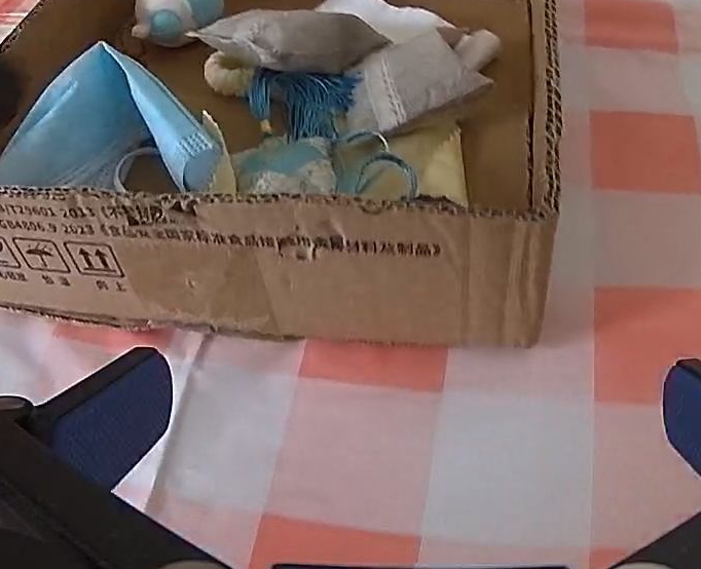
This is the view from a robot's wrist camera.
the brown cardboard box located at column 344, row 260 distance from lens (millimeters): 247
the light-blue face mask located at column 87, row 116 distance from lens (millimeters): 308
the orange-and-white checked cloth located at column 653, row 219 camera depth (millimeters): 313
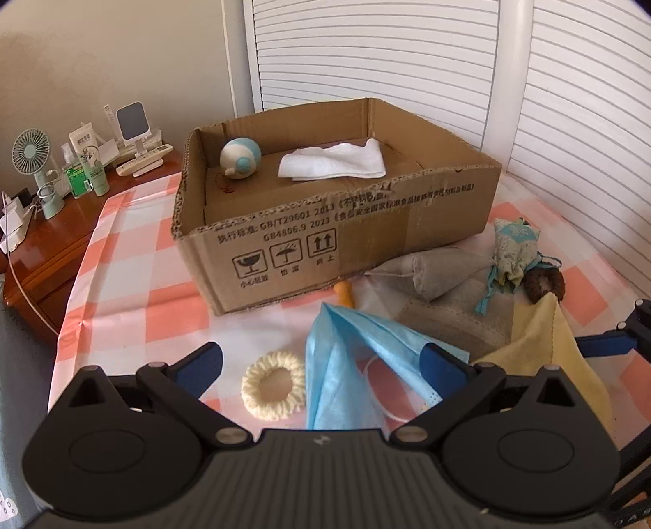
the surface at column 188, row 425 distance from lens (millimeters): 59
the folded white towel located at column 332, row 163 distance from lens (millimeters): 302
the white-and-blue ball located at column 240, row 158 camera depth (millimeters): 298
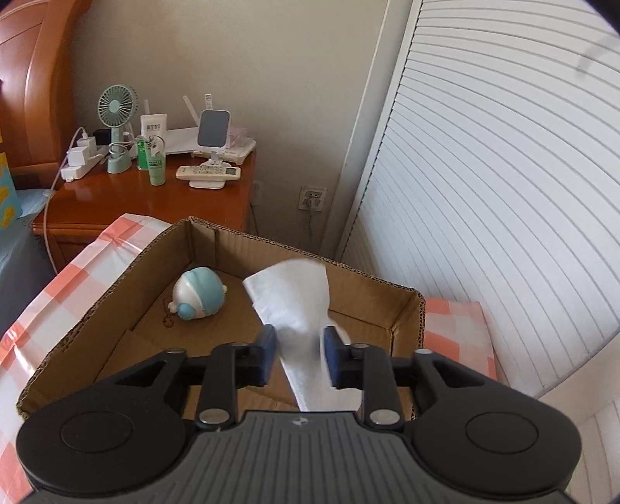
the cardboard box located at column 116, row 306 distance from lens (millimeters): 204
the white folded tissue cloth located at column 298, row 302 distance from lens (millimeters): 154
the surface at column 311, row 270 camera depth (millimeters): 166
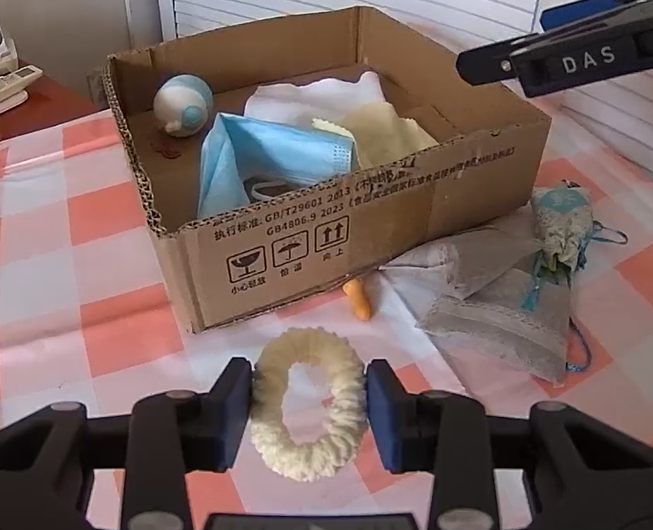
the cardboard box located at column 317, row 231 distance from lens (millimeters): 266
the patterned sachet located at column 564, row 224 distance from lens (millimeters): 314
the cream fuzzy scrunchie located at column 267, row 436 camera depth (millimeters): 138
